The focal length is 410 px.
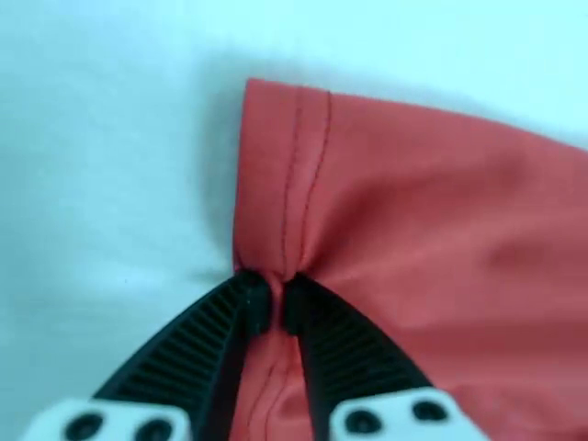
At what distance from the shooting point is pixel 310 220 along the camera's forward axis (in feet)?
0.40

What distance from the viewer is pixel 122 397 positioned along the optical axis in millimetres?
81

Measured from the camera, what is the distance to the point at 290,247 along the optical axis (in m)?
0.13

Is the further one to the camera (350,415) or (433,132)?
(433,132)

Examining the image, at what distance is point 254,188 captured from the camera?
0.391 ft

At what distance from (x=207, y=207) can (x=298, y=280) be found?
3.5 cm

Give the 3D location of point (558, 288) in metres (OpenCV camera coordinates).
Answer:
(0.090, 0.023, 0.142)

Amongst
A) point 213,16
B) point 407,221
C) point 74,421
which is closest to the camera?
point 74,421

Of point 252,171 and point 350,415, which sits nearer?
point 350,415

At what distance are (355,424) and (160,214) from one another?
0.08 metres

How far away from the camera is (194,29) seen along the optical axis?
9.8 cm

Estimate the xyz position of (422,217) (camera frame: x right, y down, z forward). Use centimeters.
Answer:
(4.0, -0.1, 12.8)

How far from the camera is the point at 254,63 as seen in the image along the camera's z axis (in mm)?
104

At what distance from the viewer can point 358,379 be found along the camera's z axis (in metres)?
0.08

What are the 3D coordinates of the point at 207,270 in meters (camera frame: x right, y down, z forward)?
(-0.027, 0.016, 0.130)

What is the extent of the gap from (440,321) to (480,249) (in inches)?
1.15

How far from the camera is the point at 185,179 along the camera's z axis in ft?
0.38

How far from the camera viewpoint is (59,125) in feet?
0.34

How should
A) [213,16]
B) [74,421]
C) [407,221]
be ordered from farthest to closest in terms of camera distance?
[407,221], [213,16], [74,421]

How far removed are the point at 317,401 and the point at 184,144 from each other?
71mm

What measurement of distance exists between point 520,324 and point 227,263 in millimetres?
105

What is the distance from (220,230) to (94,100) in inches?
1.88
